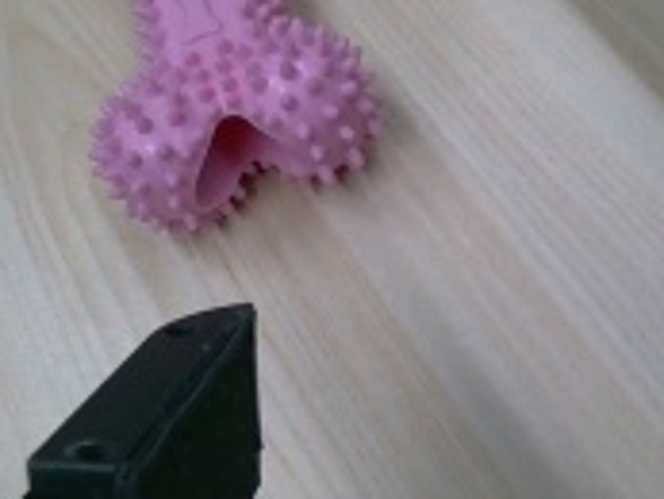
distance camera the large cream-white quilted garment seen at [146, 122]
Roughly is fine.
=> can't see any large cream-white quilted garment
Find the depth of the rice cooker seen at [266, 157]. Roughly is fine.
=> rice cooker not visible
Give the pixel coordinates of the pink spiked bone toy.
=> [209, 17]
